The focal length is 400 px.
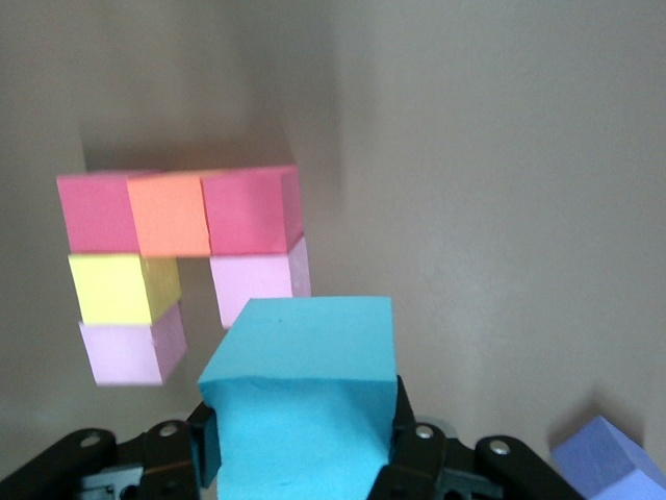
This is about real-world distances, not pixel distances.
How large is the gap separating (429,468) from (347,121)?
279 mm

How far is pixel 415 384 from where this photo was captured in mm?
386

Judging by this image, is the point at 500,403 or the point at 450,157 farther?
the point at 500,403

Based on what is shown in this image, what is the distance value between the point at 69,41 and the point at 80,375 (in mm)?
330

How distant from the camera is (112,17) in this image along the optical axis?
1.068 feet

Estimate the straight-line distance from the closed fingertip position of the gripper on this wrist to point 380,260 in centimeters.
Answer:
20.5

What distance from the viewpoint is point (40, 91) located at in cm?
35.0

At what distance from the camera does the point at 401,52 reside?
1.002 ft

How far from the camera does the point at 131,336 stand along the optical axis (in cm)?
34.3

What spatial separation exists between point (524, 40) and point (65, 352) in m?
0.52

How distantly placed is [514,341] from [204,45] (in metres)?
0.36

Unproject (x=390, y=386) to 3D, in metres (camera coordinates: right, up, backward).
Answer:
(0.016, -0.039, -0.119)

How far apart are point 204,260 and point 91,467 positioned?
290 mm

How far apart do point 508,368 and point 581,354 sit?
0.06m

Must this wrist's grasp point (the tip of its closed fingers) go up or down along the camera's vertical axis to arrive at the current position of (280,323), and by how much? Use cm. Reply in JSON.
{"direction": "up", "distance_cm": 3.6}

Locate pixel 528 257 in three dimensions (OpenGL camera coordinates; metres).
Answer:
(0.161, -0.003, -0.337)

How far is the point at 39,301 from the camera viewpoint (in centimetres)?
41.4

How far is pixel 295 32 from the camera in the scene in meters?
0.31

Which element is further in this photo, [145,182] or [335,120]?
[335,120]

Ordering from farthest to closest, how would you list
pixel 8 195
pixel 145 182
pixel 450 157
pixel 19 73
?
pixel 8 195 > pixel 19 73 > pixel 450 157 > pixel 145 182

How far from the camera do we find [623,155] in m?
0.31

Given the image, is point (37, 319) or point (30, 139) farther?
point (37, 319)

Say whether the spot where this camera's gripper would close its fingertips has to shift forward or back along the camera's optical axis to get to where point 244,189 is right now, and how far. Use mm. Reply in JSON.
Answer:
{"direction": "forward", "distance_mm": 127}

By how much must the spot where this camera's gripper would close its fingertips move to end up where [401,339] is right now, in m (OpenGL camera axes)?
(0.070, -0.016, -0.210)

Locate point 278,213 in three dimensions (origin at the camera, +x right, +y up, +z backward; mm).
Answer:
(-42, 30, -293)

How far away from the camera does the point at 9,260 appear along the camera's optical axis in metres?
0.40

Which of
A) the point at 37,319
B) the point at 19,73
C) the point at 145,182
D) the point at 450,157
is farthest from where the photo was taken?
the point at 37,319
